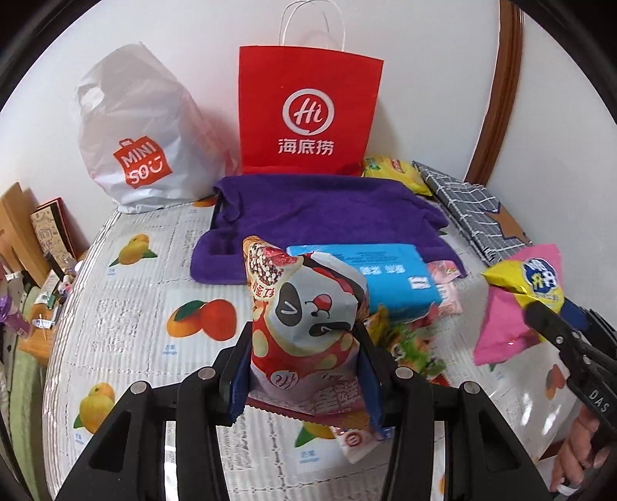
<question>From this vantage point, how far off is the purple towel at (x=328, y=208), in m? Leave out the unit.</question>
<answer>0.391</answer>
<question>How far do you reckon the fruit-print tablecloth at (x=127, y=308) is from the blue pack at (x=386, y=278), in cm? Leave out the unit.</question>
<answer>30.1</answer>
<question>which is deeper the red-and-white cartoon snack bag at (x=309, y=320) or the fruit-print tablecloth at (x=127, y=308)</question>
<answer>fruit-print tablecloth</answer>
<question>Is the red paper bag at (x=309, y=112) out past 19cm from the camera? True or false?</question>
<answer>True</answer>
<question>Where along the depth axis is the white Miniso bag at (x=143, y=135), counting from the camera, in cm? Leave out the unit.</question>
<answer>24.5</answer>
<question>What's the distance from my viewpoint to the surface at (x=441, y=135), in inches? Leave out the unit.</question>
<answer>19.5</answer>
